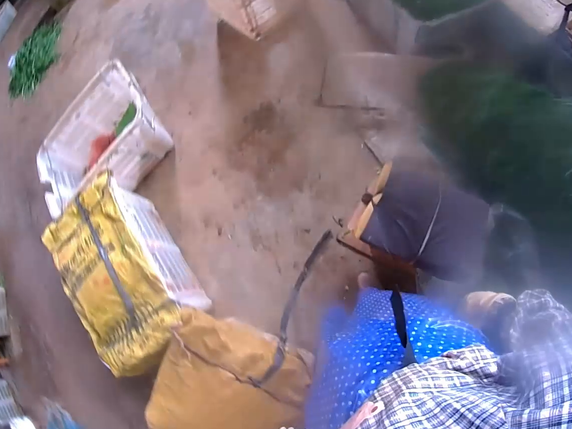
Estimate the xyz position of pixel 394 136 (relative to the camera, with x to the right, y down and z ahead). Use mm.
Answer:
(455, -328, 1210)

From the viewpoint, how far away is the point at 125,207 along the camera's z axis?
1.04 meters

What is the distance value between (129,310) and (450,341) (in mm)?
998

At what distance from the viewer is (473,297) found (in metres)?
0.48

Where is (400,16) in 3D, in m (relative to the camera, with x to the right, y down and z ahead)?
(0.441, -0.792, 0.985)

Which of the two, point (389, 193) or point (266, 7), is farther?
point (266, 7)

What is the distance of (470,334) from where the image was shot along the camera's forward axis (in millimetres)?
385

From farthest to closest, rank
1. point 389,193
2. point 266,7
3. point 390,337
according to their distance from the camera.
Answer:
point 266,7 > point 389,193 > point 390,337

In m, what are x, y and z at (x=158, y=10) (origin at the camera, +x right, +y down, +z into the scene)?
(-0.890, -1.275, 1.559)

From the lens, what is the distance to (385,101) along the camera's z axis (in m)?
1.21

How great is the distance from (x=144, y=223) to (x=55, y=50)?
2086mm

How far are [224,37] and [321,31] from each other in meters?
0.53

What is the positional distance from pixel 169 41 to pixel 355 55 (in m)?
1.09

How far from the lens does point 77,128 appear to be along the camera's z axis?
1285mm

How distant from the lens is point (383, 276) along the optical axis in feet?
3.77

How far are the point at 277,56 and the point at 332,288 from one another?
43.03 inches

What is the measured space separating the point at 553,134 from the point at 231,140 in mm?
1294

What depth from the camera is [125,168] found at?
4.079 feet

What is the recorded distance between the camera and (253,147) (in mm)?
1335

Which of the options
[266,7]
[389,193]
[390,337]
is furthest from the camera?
[266,7]

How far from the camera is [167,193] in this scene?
1.42m

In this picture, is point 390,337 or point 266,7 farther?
point 266,7
